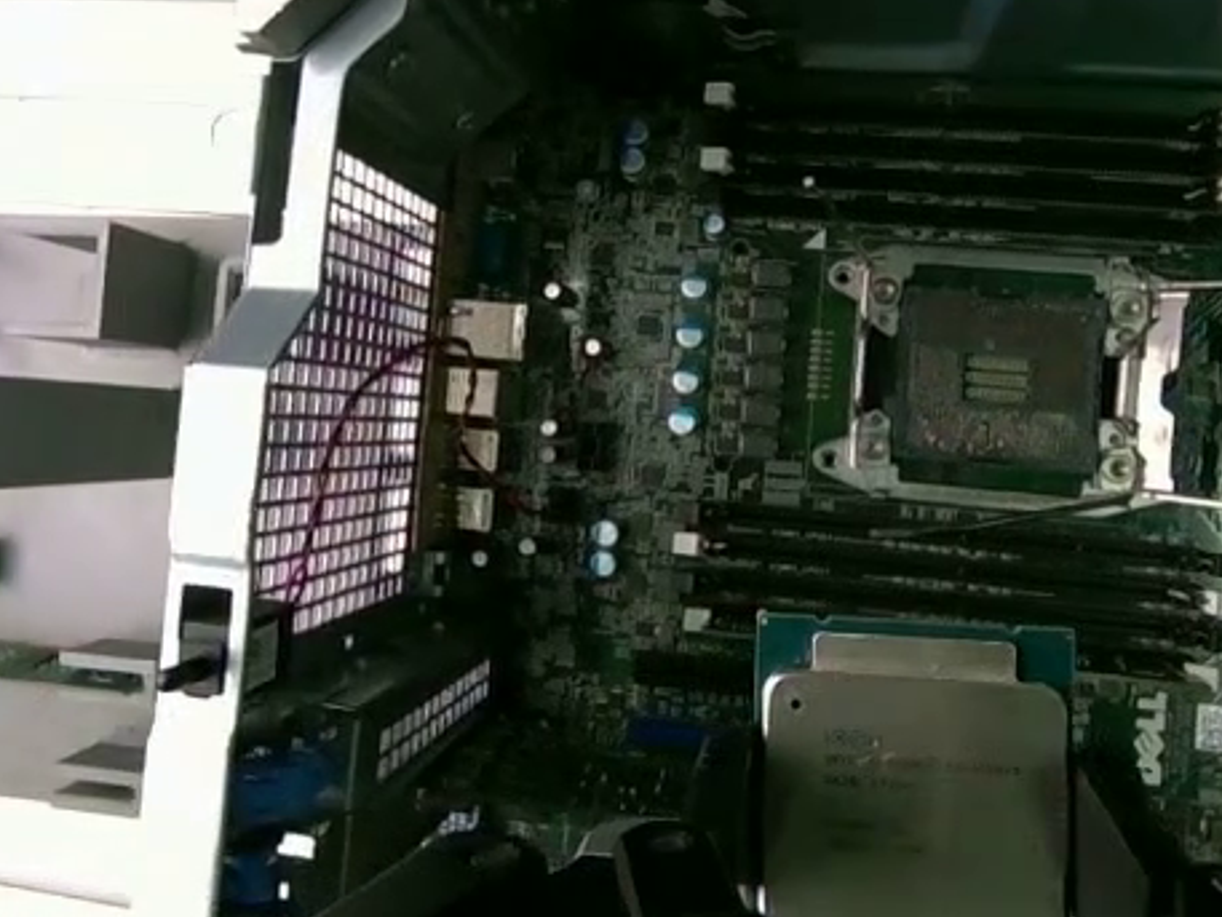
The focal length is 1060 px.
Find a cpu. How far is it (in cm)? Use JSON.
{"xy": [915, 795], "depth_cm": 13.8}
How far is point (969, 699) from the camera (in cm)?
14.1
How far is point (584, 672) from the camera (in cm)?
31.5
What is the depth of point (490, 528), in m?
0.307
